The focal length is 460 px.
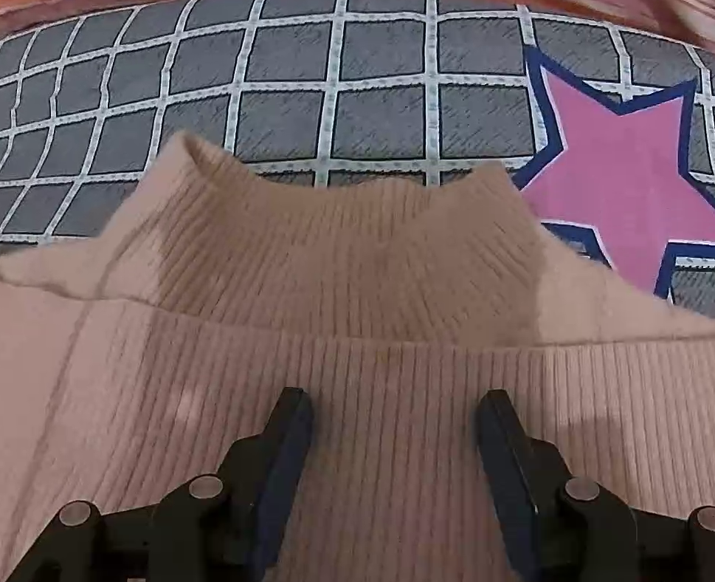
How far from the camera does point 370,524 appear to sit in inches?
3.84

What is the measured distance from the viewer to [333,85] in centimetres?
17.7

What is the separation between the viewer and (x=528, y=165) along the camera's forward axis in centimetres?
15.6

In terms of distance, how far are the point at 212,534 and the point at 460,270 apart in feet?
0.320

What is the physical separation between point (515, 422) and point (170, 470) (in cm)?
8.6

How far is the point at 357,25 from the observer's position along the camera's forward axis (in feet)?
0.588

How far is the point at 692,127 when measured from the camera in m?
0.148

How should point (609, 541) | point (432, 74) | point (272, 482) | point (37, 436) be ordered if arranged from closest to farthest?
point (609, 541) < point (272, 482) < point (37, 436) < point (432, 74)

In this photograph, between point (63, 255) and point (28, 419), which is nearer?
point (28, 419)

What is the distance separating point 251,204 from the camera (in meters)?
0.151

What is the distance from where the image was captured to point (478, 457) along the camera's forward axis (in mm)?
104

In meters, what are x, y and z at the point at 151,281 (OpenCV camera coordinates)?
(-0.063, -0.003, 0.130)

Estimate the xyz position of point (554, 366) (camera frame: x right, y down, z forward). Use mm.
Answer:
(53, 21, 114)

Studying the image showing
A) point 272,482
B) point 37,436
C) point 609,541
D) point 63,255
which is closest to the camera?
point 609,541

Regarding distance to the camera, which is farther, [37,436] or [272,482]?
[37,436]

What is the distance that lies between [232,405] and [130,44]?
8.07 inches

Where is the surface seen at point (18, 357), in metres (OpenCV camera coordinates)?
(-0.118, 0.023, 0.124)

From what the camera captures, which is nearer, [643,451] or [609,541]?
[609,541]

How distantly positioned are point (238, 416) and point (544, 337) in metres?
0.086

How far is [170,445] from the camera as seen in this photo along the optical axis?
0.357 feet

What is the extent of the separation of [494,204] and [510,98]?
55 mm

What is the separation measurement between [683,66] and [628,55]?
0.030m

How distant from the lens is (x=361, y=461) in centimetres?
10.6
